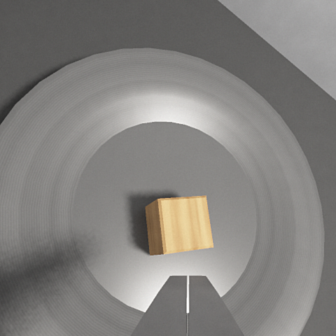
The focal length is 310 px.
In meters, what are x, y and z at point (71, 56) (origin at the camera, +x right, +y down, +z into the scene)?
(-0.067, -0.078, 0.221)

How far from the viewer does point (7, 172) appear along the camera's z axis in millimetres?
172

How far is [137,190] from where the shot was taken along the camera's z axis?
206mm

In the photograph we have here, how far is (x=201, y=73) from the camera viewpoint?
23.2cm

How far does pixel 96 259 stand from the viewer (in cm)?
18.6

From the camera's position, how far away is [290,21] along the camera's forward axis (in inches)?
23.21

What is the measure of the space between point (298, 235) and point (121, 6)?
0.730 feet

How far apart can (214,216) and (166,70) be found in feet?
0.359

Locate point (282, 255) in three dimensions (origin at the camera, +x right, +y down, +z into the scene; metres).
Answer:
(0.083, 0.063, 0.219)

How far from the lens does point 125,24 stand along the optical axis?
243 millimetres

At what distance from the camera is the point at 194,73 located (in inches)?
9.07

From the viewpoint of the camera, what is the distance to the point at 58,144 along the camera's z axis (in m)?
0.191

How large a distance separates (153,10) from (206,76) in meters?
0.077
